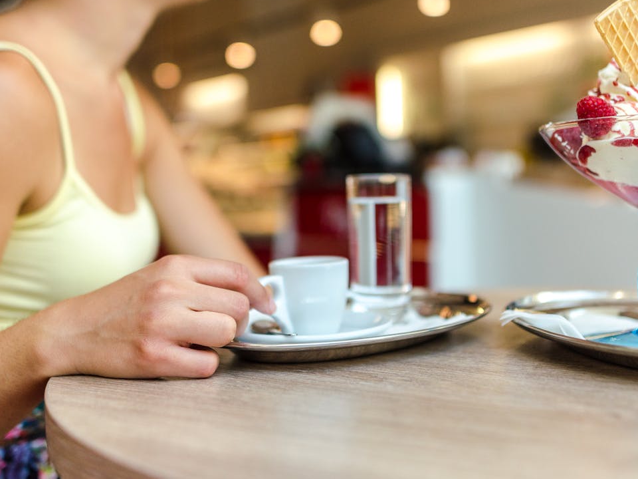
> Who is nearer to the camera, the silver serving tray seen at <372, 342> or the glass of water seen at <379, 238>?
the silver serving tray
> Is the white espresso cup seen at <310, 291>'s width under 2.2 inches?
no
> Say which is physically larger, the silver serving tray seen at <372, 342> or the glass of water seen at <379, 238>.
the silver serving tray
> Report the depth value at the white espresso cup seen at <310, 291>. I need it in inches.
32.0 inches
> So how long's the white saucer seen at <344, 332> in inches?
5.0 inches
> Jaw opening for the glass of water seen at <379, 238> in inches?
2.3 inches
